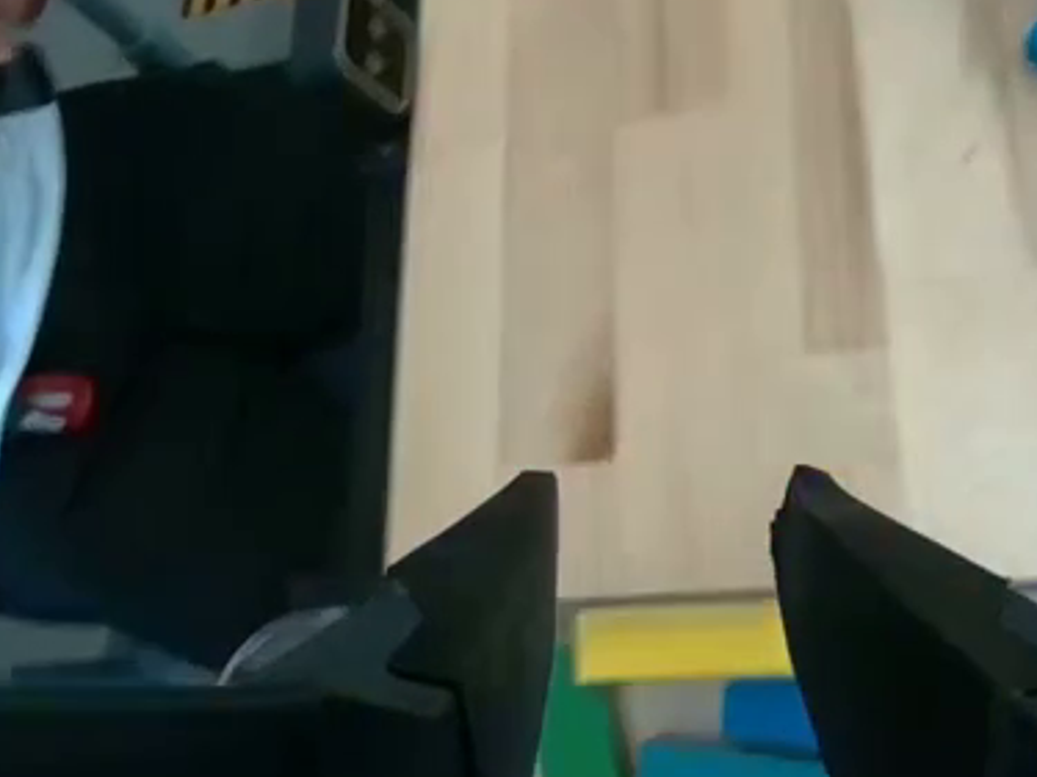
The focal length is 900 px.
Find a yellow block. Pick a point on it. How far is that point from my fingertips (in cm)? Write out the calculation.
Where the fingertips would meet: at (677, 502), depth ≈ 10.9 cm
Yellow block: at (706, 642), depth ≈ 24.6 cm
Ahead = object depth − fingertip depth = 24.6 − 10.9 = 13.7 cm
Right of the fingertips ≈ 2.1 cm
Down from the fingertips ≈ 6.2 cm
Distance = √(ahead² + right² + down²) = √(13.7² + 2.1² + 6.2²) = 15.2 cm
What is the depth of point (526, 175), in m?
0.360
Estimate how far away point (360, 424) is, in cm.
35.7
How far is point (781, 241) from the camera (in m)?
0.315
